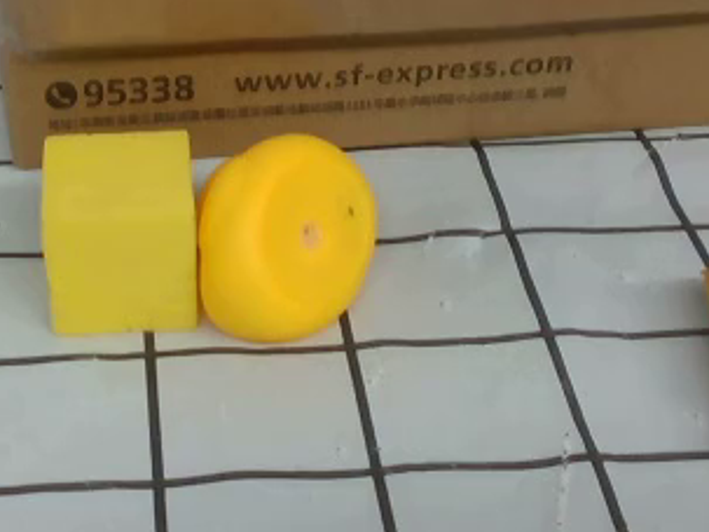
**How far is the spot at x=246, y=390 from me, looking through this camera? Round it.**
Around 13 inches

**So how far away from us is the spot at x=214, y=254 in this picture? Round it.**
Around 13 inches

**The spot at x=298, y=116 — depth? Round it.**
Around 16 inches

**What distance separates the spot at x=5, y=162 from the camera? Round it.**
Around 16 inches

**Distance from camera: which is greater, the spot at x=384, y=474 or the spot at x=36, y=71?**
The spot at x=36, y=71

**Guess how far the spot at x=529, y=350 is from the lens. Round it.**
Around 14 inches

